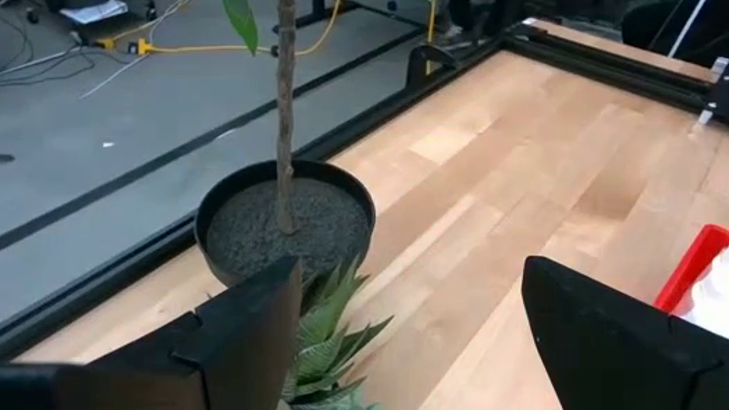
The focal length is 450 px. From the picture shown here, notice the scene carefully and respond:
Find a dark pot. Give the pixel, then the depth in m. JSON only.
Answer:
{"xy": [287, 224], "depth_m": 0.306}

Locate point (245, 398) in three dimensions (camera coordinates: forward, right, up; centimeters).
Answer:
(7.8, -2.1, -3.4)

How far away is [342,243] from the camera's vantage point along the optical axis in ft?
0.994

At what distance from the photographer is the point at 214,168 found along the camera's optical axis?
2.065m

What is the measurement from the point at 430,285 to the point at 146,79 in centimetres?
280.4

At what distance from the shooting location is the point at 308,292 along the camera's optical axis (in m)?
0.265

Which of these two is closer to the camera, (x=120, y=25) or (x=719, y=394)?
(x=719, y=394)

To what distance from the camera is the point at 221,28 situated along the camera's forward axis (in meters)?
3.299

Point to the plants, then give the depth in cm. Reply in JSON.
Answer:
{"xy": [323, 355], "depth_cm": 23.1}

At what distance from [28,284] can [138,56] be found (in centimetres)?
191.7

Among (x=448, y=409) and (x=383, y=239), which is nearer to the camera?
(x=448, y=409)

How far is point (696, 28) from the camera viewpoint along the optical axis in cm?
93.2

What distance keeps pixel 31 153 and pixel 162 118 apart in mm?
613

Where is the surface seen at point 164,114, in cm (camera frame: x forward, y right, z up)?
(241.3, -108.2, 48.9)

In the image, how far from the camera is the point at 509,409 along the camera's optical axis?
308 millimetres

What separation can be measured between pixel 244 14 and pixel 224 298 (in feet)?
0.483

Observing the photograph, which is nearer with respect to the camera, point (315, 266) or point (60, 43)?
point (315, 266)

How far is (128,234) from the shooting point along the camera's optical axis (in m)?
1.721

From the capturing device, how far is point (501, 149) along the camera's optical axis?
0.550 metres
